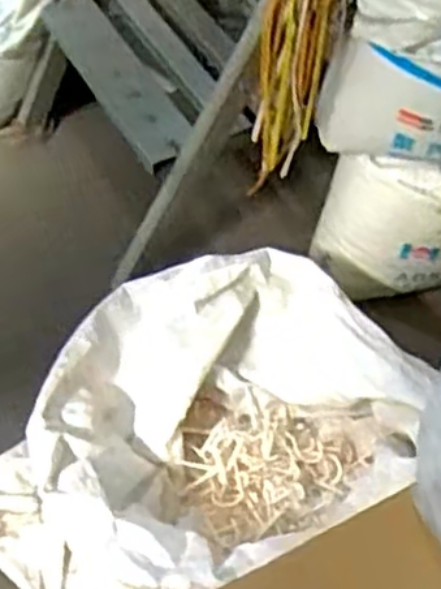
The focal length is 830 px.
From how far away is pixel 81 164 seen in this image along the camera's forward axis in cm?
180.0

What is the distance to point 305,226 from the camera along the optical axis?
5.450ft

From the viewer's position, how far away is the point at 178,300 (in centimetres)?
144.0

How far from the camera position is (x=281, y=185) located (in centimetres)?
153.7

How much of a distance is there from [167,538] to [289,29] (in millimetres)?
777

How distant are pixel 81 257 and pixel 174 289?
1.315 ft

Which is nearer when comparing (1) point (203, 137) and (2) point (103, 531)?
(2) point (103, 531)

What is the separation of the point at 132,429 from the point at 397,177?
0.611 metres

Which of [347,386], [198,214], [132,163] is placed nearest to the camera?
[347,386]

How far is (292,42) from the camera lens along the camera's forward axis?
1.284 m

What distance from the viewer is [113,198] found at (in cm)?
178.8

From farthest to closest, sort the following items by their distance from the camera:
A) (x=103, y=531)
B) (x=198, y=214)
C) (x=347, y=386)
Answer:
1. (x=198, y=214)
2. (x=347, y=386)
3. (x=103, y=531)

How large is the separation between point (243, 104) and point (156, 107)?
0.520 ft

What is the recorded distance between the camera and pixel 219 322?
4.554ft

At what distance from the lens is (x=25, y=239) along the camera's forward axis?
1825mm

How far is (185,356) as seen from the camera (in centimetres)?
140.5

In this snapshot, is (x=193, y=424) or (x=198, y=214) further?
(x=198, y=214)

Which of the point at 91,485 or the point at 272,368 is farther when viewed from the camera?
the point at 272,368

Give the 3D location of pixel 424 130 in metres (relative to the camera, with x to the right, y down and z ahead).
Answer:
(0.319, -0.255, 1.297)

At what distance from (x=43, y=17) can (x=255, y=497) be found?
1.012 meters

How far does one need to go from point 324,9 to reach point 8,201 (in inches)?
35.55

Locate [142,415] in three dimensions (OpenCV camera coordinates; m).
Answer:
(-0.132, 0.205, 1.415)

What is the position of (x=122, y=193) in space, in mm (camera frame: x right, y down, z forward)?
(-207, -215, 1781)
